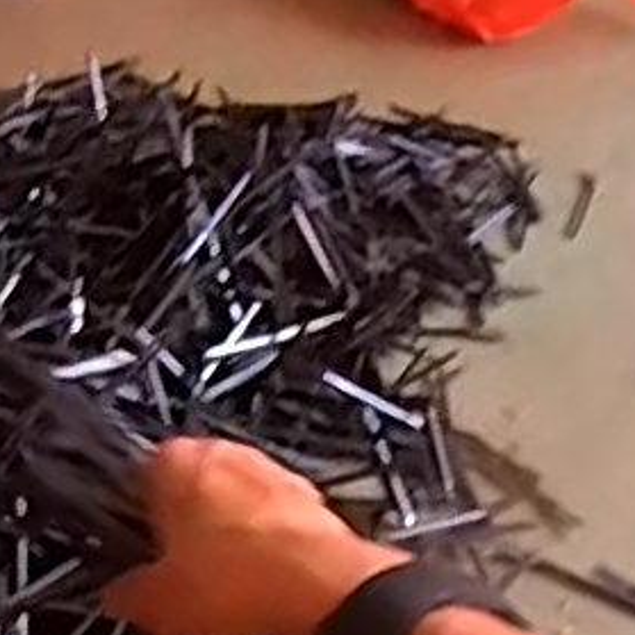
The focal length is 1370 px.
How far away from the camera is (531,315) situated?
0.887 meters

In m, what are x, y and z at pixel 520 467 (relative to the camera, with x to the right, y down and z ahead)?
(0.115, 0.085, 0.770)

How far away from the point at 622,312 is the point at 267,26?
452mm

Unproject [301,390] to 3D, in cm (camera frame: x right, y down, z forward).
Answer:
(-0.8, 4.0, 74.5)

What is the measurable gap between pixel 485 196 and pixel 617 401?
21.5cm

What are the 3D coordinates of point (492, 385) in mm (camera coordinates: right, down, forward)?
(106, 41, 826)

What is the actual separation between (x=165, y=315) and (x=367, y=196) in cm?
18.8

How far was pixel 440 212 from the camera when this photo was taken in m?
0.935

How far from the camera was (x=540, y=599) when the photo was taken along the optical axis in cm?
69.9

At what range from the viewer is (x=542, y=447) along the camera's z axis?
0.787m

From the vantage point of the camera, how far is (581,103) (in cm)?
108.4

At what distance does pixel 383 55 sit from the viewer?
3.798ft

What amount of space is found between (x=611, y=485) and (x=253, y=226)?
25.8 centimetres

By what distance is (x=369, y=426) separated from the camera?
0.757 meters

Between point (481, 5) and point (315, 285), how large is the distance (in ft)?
1.384

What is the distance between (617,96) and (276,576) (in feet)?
2.547

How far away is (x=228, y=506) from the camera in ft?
1.407

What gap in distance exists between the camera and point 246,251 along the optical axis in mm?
813
